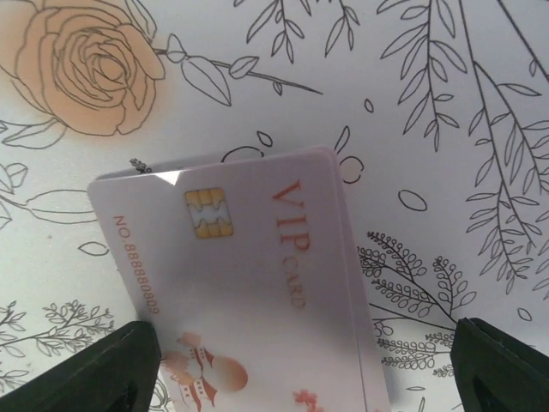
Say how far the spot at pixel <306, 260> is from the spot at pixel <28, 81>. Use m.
0.068 metres

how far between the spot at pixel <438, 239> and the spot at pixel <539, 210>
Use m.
0.024 metres

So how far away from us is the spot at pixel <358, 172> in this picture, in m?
0.080 metres

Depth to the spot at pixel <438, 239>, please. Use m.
0.085 metres

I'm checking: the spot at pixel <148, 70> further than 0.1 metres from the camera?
no

